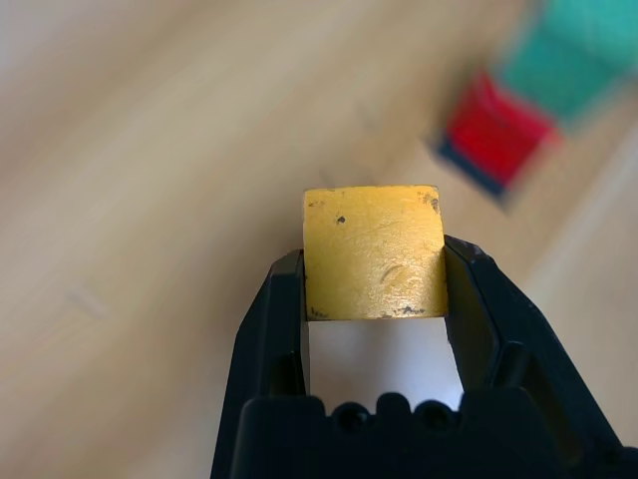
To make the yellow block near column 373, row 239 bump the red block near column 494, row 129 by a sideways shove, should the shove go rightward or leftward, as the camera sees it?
rightward
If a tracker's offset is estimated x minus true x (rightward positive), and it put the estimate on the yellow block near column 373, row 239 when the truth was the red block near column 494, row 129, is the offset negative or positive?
negative
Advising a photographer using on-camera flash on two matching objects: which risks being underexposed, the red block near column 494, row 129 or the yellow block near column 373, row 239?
the red block
